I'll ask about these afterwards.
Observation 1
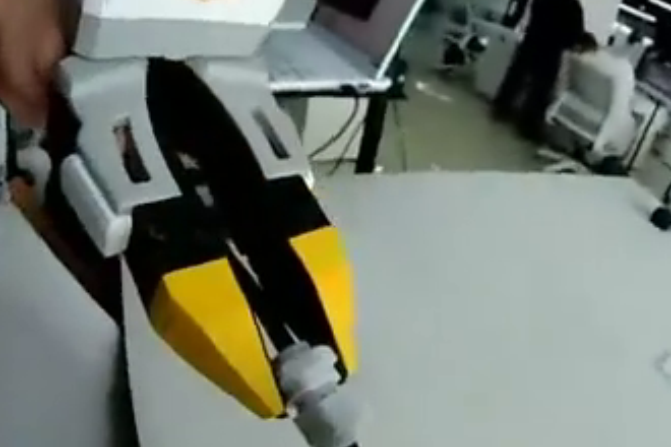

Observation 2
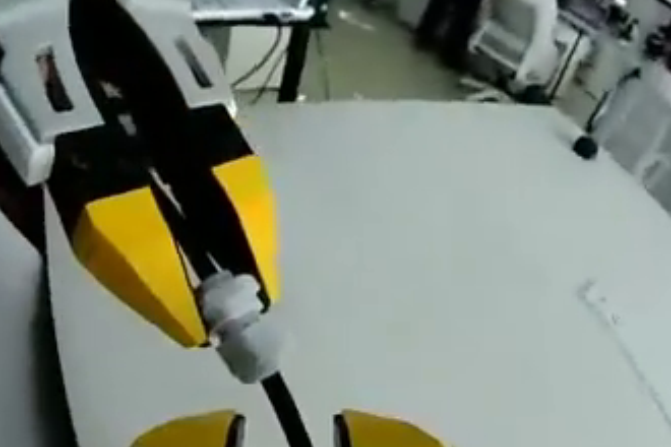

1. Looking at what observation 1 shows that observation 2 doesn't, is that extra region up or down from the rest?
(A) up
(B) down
A
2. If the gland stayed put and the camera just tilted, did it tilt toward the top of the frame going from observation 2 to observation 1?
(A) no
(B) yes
B
